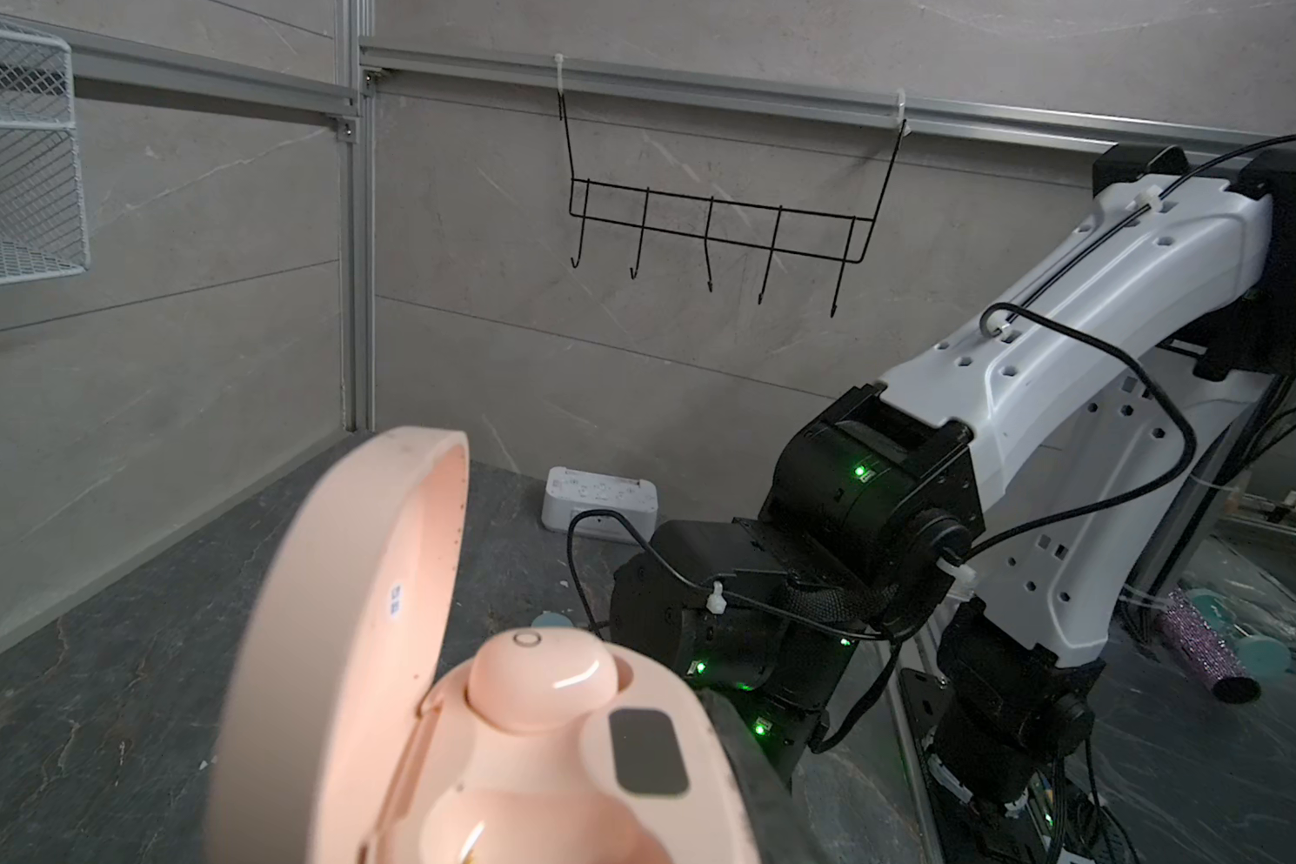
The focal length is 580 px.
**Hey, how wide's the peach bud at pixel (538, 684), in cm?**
1.4 centimeters.

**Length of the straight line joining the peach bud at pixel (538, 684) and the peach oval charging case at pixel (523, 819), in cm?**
1.6 centimeters.

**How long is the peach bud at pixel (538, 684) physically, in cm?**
2.1 centimeters.

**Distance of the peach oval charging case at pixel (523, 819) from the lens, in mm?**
66 millimeters.

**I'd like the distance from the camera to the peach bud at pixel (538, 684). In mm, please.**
79 millimeters.

